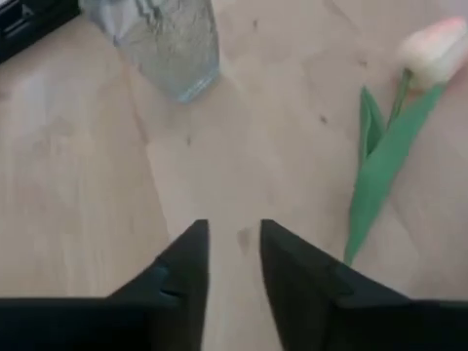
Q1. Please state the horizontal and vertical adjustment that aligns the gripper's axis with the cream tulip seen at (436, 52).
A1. 12.9cm right, 6.0cm up

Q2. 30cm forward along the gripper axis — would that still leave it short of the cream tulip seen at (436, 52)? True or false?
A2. false

